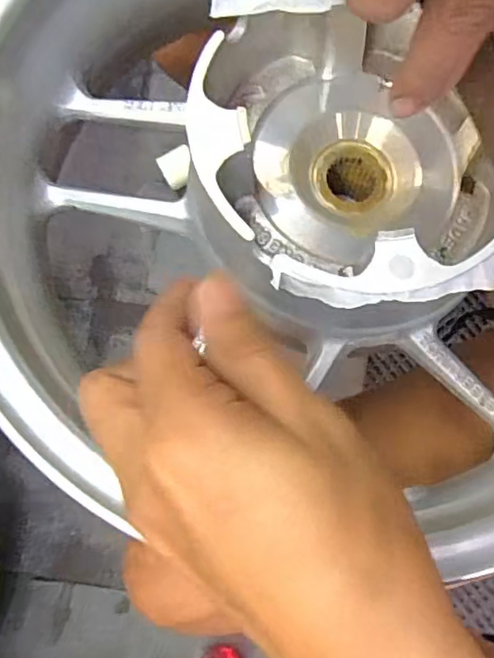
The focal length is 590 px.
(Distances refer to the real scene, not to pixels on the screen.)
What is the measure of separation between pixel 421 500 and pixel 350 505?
0.116 meters

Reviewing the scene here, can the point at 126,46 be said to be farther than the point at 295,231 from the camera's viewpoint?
Yes

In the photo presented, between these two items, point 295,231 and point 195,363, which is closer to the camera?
point 195,363

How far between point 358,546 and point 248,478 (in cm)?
3.2

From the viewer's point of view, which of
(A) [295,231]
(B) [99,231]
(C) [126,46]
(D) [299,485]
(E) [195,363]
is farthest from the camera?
(B) [99,231]

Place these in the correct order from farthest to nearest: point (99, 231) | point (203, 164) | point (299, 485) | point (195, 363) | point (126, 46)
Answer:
point (99, 231) > point (126, 46) > point (203, 164) > point (195, 363) > point (299, 485)

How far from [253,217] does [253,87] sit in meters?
0.065

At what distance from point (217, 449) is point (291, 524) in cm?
2.6

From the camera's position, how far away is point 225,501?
0.490ft

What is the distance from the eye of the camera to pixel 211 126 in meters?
0.228

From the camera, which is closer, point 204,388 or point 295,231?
point 204,388

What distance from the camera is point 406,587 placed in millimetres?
143

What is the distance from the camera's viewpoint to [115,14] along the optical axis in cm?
31.5

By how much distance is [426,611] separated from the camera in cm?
14.2

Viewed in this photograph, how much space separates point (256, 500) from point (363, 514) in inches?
1.12

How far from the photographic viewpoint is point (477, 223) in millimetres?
257

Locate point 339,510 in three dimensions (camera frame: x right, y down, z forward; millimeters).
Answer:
(24, 46, 145)

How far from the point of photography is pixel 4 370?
0.782 ft

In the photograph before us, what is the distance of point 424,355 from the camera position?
0.881ft

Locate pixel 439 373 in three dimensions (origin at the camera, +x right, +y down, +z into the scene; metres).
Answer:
(0.093, 0.022, 0.269)

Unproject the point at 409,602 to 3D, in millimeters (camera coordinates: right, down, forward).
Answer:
(41, 69, 142)

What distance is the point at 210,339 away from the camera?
0.183 meters

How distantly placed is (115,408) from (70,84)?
0.195m
